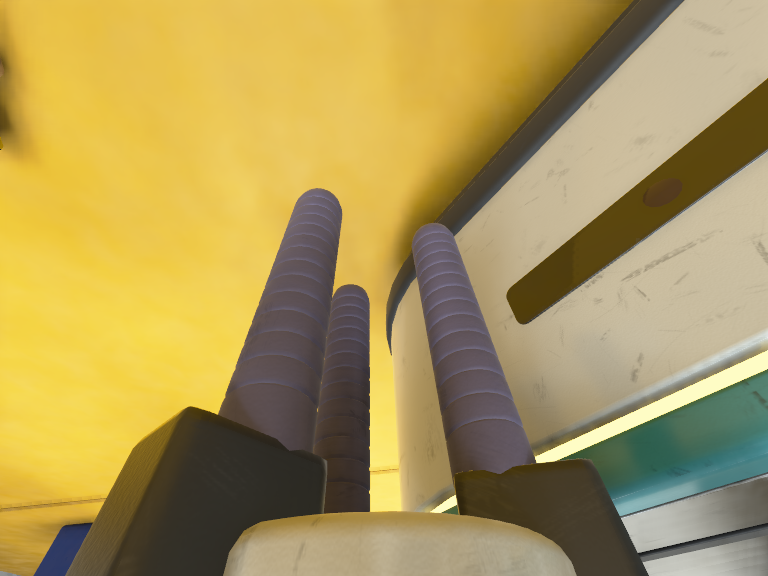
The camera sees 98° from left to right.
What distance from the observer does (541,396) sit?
0.411 feet

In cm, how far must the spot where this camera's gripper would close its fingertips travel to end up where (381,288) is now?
24.0

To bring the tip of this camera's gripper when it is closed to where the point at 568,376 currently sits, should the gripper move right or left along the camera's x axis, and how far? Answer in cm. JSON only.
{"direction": "right", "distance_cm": 7.3}

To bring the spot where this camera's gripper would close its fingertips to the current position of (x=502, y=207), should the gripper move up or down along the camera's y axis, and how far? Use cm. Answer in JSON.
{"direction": "up", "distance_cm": 3.0}

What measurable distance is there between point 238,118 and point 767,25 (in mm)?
289

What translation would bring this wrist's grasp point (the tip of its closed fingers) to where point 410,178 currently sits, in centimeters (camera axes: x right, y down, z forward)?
(3.0, -7.9, 15.7)

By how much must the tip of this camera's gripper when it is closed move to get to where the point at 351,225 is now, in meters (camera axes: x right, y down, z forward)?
(-0.025, -0.043, 0.186)

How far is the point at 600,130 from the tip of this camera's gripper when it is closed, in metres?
0.13

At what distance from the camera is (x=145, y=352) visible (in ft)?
1.43

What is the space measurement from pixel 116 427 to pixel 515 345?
682 millimetres

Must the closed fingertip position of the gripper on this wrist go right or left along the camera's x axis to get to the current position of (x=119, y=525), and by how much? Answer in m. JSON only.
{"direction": "left", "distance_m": 0.021}

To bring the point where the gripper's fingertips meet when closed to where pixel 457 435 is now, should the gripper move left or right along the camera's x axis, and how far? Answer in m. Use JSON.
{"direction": "right", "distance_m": 0.022}

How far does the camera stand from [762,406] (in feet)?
0.25

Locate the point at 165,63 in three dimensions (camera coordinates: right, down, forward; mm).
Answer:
(-154, -159, 237)

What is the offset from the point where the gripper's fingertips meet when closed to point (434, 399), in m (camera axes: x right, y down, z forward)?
(0.033, 0.076, 0.036)

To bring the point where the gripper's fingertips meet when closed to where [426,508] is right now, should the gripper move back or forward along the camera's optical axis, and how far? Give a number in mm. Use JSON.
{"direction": "forward", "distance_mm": 18}

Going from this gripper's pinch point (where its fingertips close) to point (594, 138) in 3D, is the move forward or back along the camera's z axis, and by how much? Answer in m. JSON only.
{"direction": "forward", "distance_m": 0.021}

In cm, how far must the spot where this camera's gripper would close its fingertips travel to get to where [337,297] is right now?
2.6

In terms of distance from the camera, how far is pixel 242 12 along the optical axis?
0.723 ft

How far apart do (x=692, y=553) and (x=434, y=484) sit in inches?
4.03
